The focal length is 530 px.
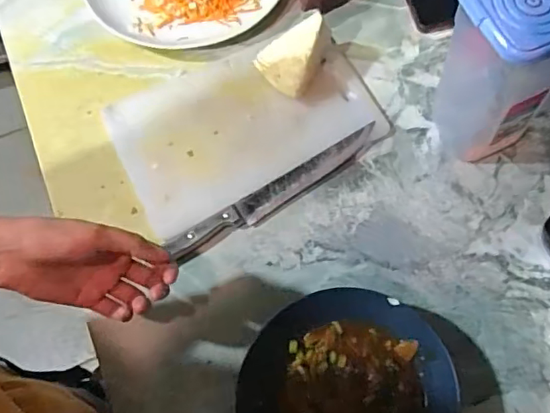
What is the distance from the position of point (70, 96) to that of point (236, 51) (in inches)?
8.38

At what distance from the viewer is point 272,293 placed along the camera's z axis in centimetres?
55.7

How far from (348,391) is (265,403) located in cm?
8.1

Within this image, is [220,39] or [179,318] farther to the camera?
[220,39]

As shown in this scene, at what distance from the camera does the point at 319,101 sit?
646 mm

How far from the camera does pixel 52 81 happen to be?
706 mm

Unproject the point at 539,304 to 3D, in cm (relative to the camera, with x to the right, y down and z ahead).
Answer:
(27.5, 10.2, 52.4)

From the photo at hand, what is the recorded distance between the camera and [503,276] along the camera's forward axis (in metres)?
0.54

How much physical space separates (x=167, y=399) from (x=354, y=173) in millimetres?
315

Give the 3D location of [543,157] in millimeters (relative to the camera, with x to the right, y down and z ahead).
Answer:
(313, -56, 600)

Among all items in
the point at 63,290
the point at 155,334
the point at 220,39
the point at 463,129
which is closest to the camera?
the point at 63,290

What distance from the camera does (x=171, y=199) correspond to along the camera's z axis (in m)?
0.61

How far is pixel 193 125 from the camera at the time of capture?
64.1cm

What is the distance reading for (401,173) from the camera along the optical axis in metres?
0.61

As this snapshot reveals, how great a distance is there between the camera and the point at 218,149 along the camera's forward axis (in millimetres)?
627

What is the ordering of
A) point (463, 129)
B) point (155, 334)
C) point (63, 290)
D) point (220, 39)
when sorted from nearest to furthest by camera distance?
point (63, 290)
point (155, 334)
point (463, 129)
point (220, 39)

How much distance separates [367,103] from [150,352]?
1.236 feet

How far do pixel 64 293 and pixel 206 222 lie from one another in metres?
0.17

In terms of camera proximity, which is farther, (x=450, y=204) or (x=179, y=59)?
(x=179, y=59)

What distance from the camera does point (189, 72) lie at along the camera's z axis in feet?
2.25

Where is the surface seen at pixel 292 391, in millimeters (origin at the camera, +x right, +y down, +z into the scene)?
(17, 176, 490)

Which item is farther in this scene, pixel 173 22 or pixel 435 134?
pixel 173 22

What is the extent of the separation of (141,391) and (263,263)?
0.18 metres
